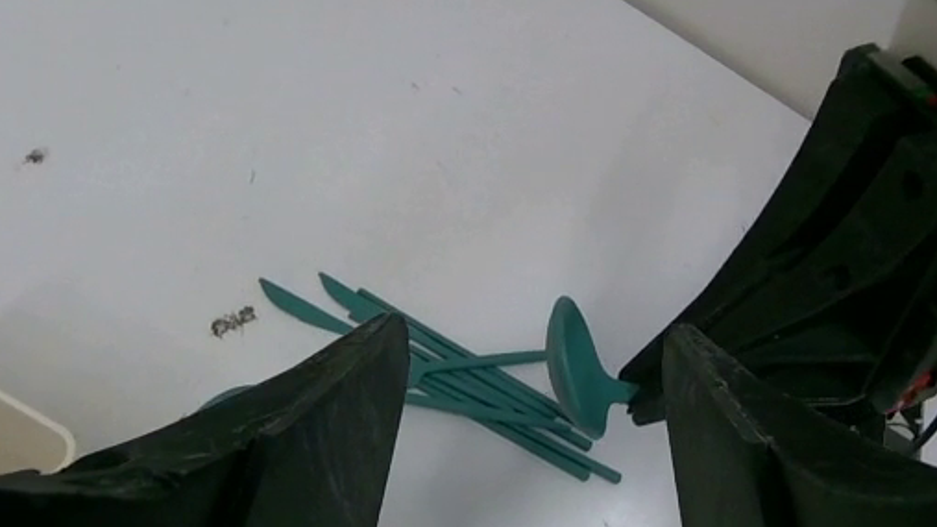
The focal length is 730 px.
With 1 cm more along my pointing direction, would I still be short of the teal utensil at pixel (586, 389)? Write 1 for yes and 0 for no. 1
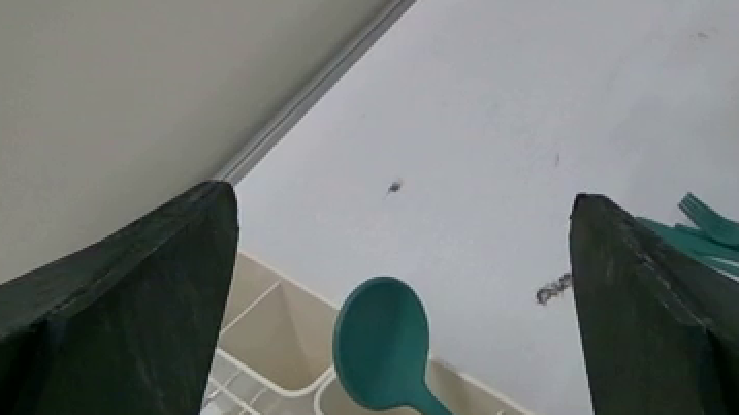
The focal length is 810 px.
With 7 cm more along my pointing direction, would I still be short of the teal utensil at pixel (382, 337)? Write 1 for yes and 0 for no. 0
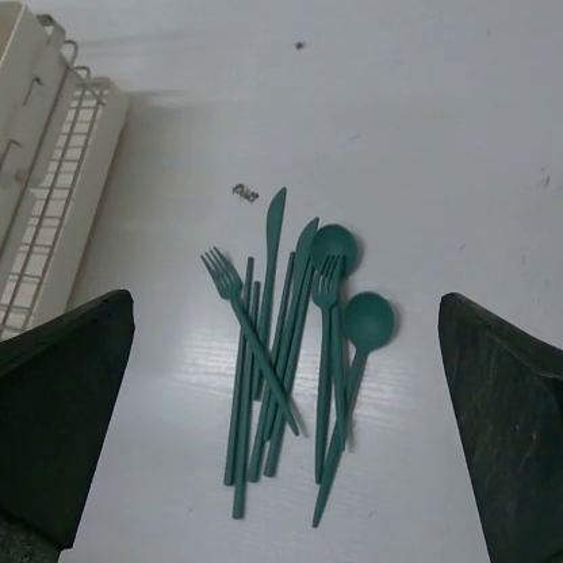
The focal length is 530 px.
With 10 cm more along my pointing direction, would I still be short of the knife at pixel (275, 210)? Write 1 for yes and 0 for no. 1
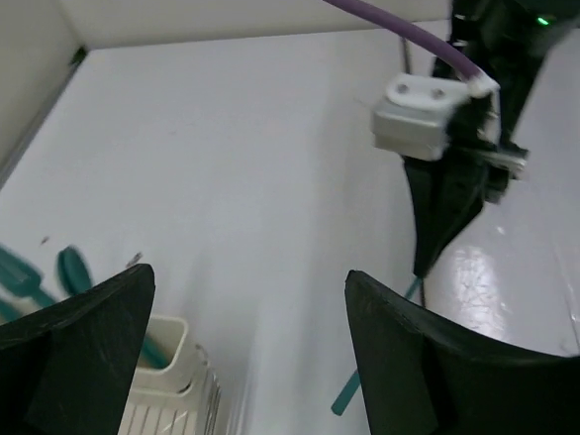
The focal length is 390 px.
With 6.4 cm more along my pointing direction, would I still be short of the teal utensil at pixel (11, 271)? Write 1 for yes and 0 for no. 1
